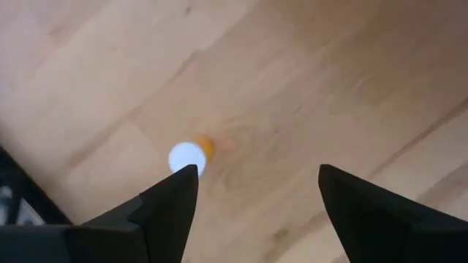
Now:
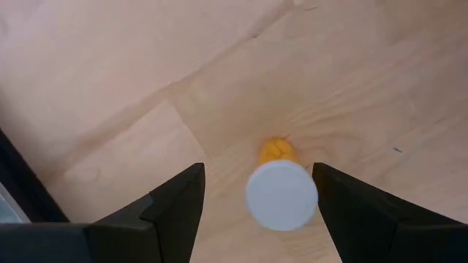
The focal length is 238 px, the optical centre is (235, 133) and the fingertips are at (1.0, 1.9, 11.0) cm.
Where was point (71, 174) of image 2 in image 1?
[66, 182]
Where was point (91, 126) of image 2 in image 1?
[78, 145]
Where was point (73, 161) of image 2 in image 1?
[66, 172]
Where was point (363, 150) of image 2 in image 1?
[257, 134]
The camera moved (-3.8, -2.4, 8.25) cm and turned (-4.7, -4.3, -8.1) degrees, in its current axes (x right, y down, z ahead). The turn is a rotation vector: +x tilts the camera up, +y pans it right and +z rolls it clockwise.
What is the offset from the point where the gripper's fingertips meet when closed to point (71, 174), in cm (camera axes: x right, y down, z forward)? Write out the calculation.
In image 1: (66, 182)
Lens distortion: small
Corrected for the turn = (66, 182) rotated by (4.7, 4.3, 8.1) degrees = (89, 139)
Shift in y = 139 - 174 = -35 px
Pixels from centre = 139 - 133 = 6 px
Depth = (focal length · move down - pixels from centre · move ahead) / shift = (238 · (-2.4) - 6 · 8.25) / (-35) = (-571.2 - 49.5) / (-35) = -620.7 / (-35) = 17.7 cm
Right of the camera ≈ -12.4 cm
Down from the camera ≈ 3.0 cm
From the fingertips = (right, down, depth) - fingertips = (-12.4, 3.0, 17.7) - (1.0, 1.9, 11.0) = (-13.4, 1.1, 6.7) cm
Between the fingers? no
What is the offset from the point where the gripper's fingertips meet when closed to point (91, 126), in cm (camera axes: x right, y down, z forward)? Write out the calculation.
In image 1: (78, 145)
Lens distortion: small
Corrected for the turn = (78, 145) rotated by (4.7, 4.3, 8.1) degrees = (103, 105)
Shift in y = 105 - 126 = -21 px
Pixels from centre = 105 - 133 = -28 px
Depth = (focal length · move down - pixels from centre · move ahead) / shift = (238 · (-2.4) - (-28) · 8.25) / (-21) = (-571.2 - (-231)) / (-21) = -340.2 / (-21) = 16.2 cm
Right of the camera = (x - centre x) · depth / focal length = (91 - 235) · 16.2 / 238 = -9.8 cm
Down from the camera = (y - centre y) · depth / focal length = (126 - 133) · 16.2 / 238 = -0.5 cm
From the fingertips = (right, down, depth) - fingertips = (-9.8, -0.5, 16.2) - (1.0, 1.9, 11.0) = (-10.8, -2.4, 5.2) cm
Between the fingers? no
